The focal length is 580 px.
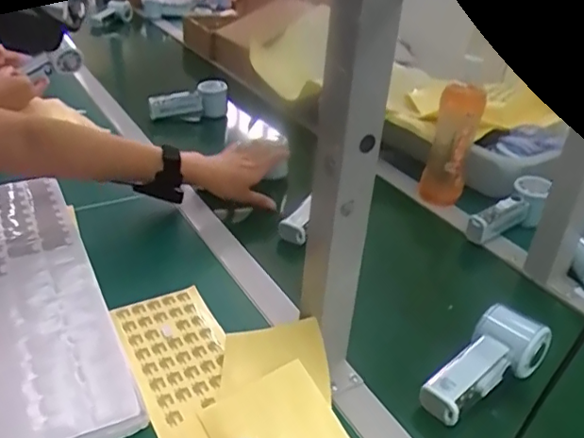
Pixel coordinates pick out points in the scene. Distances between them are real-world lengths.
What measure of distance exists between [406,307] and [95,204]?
0.57m

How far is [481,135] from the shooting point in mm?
911

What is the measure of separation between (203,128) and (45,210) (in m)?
0.48

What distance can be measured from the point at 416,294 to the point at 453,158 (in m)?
0.28

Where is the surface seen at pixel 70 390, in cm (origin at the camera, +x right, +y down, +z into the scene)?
(-19.1, 14.7, 49.7)

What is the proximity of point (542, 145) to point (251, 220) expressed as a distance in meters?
0.48

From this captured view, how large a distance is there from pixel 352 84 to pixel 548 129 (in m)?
0.62

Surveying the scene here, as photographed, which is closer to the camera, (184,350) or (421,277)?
(184,350)

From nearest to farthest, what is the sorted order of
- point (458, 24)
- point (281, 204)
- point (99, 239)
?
1. point (99, 239)
2. point (281, 204)
3. point (458, 24)

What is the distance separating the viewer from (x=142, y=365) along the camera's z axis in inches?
22.37

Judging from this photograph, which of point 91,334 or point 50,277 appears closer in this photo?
point 91,334

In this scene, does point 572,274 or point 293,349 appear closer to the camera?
point 293,349

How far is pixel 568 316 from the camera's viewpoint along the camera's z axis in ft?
2.54

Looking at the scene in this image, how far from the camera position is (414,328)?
102.8 centimetres

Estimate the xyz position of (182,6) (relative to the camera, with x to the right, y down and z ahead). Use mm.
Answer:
(-380, -739, 2007)

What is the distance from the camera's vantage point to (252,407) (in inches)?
20.51

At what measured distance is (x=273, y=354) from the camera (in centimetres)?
55.3

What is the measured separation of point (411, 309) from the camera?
1034 millimetres

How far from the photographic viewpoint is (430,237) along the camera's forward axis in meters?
1.04

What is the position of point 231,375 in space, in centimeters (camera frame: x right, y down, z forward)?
(-5.8, 14.9, 55.2)

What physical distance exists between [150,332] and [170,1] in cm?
170.4

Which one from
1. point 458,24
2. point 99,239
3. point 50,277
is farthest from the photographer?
point 458,24

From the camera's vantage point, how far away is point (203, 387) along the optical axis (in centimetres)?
54.6
